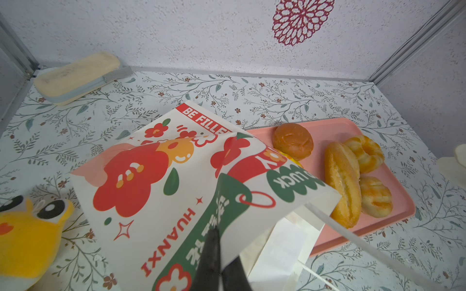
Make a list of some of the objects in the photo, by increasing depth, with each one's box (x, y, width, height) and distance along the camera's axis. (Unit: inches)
1. round bread bun: [359, 177, 34, 41], 13.4 in
2. long bread roll: [325, 142, 36, 86], 13.8 in
3. round bread bun: [272, 123, 42, 38], 14.9 in
4. round bread bun: [343, 135, 41, 38], 15.5 in
5. pink tray: [248, 118, 168, 138], 18.5 in

